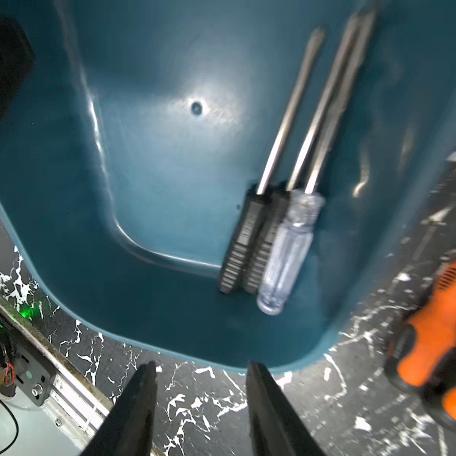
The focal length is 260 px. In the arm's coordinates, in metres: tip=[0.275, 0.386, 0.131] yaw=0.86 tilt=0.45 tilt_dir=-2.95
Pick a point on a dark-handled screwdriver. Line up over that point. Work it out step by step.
Dark-handled screwdriver: pixel (280, 195)
Where the gripper would land: (251, 285)
Error right in the image: about 0.016 m
Error up in the image: about 0.058 m
Image right, in the arm's axes = (cos(yaw), sin(yaw)) = (cos(0.86), sin(0.86)) = (0.652, 0.758)
Image up, in the arm's axes = (-sin(yaw), cos(yaw)) = (-0.758, 0.652)
Move = error right * image right + error up * image up = 0.016 * (0.652, 0.758) + 0.058 * (-0.758, 0.652) = (-0.034, 0.050) m
Target = tip + move = (0.275, 0.386) + (-0.034, 0.050) = (0.241, 0.436) m
Length of the move = sqrt((-0.034)^2 + 0.050^2) = 0.060 m
Already lined up (within 0.02 m)? 0.060 >= 0.02, so no
